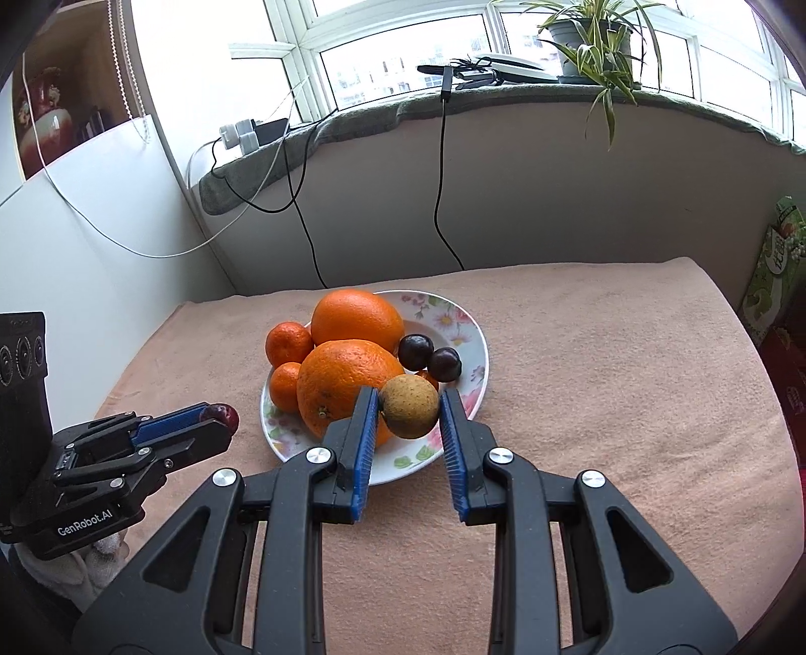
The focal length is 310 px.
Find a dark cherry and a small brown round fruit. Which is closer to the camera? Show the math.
Dark cherry: at (222, 412), depth ≈ 14.2 cm
Small brown round fruit: at (409, 401), depth ≈ 11.1 cm
Depths: 11.1 < 14.2
Closer to the camera: small brown round fruit
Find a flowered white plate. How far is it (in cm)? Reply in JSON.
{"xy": [429, 315], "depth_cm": 26.4}
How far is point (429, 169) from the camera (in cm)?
39.5
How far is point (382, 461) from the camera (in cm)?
17.7
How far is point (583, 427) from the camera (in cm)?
17.4
